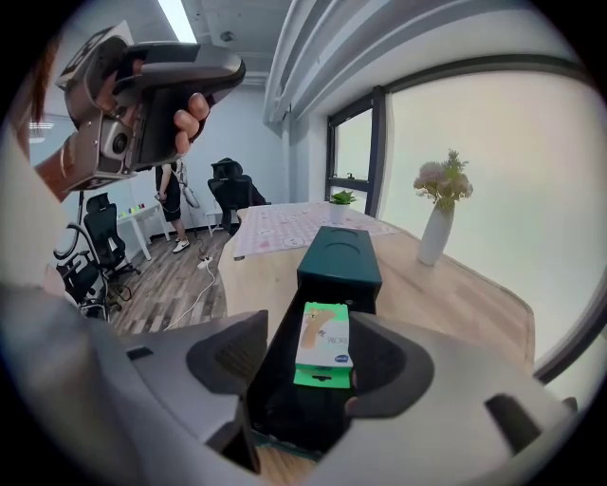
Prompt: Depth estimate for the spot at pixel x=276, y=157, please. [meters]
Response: Roughly 2.441 meters from the viewpoint.

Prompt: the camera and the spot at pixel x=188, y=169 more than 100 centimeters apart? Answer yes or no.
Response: Yes.

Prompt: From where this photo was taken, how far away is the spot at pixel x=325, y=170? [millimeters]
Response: Estimated at 1919 millimeters.

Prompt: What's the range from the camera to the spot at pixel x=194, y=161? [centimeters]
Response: 199.1 centimeters.

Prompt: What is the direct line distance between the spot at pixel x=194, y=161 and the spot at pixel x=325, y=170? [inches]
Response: ~91.4 inches

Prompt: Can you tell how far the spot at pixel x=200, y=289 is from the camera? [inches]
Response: Depth: 45.9 inches.

